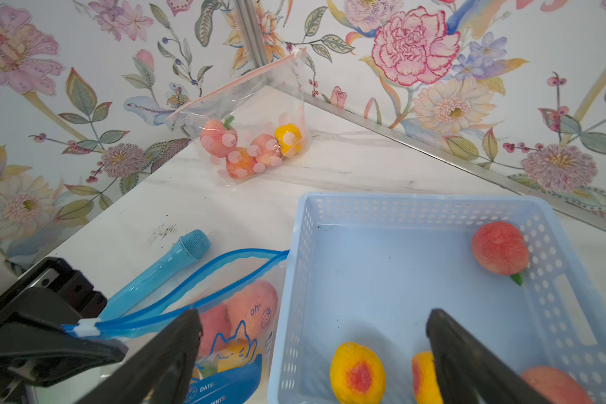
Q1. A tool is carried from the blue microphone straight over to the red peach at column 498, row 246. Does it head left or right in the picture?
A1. Right.

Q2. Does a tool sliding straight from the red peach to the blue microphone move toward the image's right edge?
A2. No.

